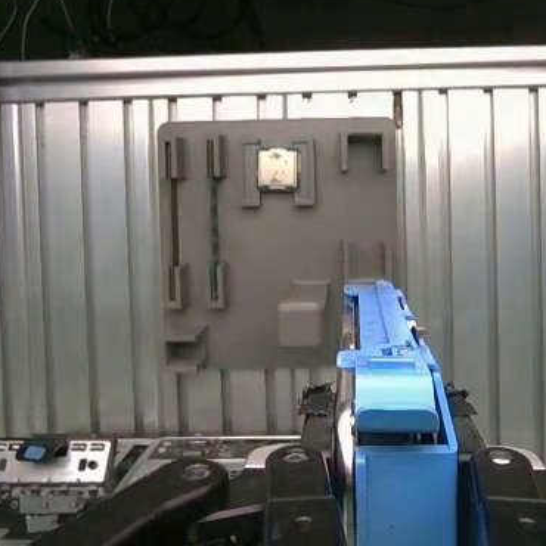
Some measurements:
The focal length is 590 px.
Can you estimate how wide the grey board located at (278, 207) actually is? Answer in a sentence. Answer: I'd say 202 mm.
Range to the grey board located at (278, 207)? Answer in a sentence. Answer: I'd say 507 mm.
